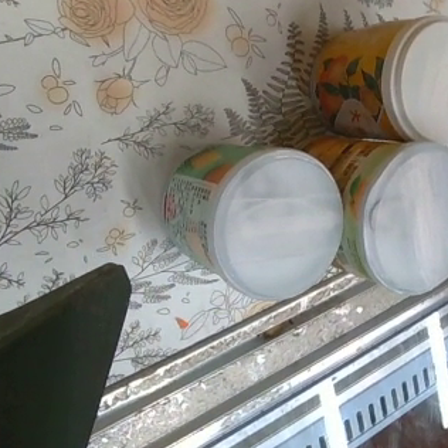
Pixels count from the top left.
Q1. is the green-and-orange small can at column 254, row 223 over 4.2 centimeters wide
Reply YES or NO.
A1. YES

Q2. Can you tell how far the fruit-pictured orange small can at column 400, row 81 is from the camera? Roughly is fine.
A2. 26 centimeters

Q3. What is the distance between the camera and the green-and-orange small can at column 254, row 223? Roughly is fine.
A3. 23 centimeters

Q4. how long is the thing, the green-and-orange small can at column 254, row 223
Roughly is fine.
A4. 9 centimeters

